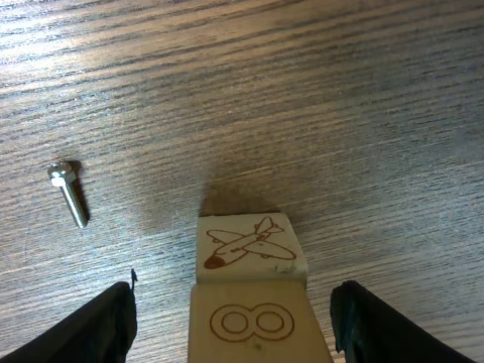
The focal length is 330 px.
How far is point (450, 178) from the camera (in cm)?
11.5
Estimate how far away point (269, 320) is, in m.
0.075
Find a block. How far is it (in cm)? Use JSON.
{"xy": [253, 323], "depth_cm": 7.4}
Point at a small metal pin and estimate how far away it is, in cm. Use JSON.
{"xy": [63, 176], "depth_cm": 9.7}
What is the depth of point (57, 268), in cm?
11.7
